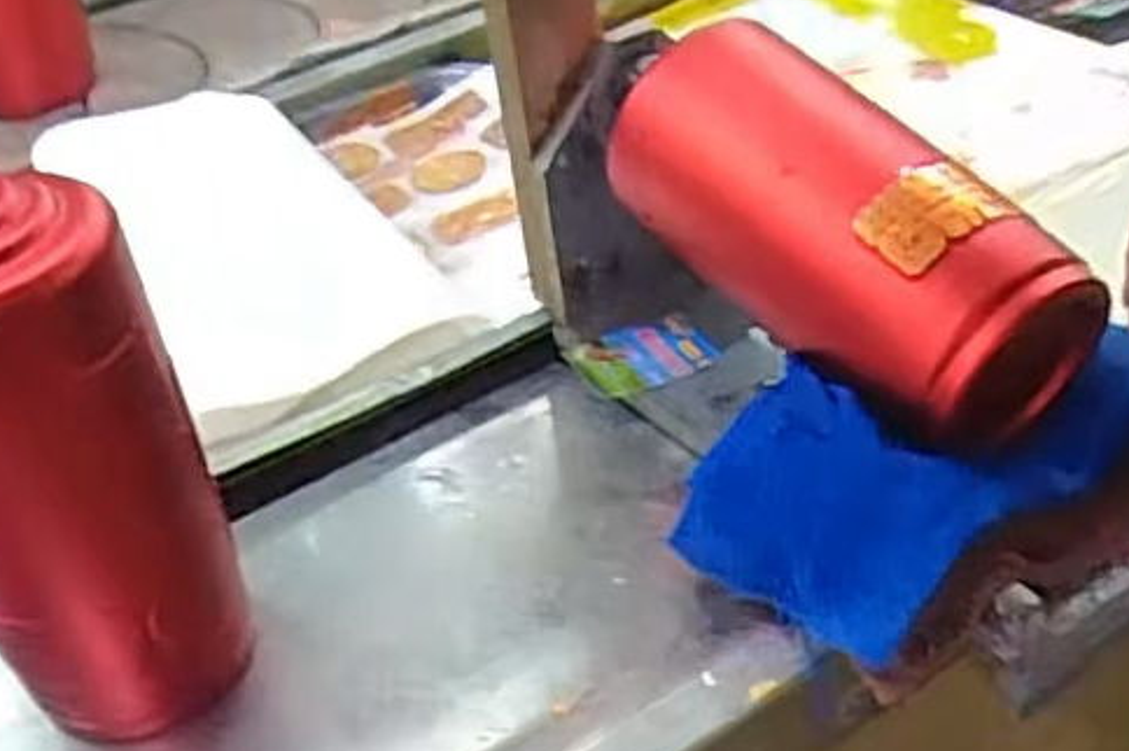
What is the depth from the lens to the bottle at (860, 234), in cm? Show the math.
Edge pixels: (629, 87), (1061, 394)
True size across the line of sight ≈ 17.9 cm
Size in the image = √((1061 − 629)² + (394 − 87)²) = 530 px
Focal length ≈ 1320 px
Distance from the camera = focal length × true size / size in the image = 1320 × 17.9 / 530 = 44.6 cm
